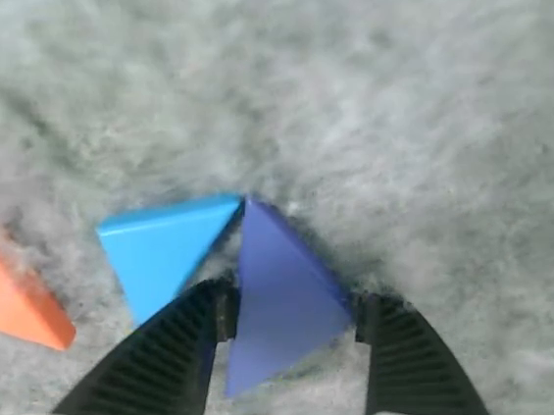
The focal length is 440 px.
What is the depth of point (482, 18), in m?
0.087
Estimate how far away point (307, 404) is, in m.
0.140
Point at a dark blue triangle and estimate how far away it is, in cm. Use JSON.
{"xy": [281, 295], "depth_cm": 11.2}
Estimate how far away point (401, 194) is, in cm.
10.6
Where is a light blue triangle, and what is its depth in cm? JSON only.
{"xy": [164, 249], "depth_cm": 10.6}
